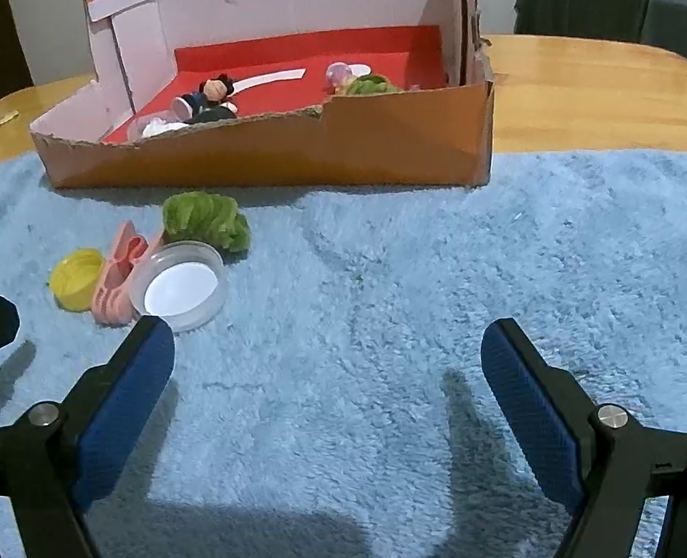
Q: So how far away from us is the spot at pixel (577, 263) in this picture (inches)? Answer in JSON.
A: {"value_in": 6.4}
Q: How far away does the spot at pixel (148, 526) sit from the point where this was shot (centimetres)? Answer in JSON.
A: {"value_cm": 10.9}
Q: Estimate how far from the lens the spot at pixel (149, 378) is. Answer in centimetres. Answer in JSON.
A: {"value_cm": 9.7}
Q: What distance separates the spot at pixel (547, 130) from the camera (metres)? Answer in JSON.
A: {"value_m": 0.245}
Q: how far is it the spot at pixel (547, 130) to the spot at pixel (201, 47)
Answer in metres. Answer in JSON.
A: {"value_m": 0.305}
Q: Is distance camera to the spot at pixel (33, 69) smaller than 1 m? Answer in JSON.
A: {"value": false}
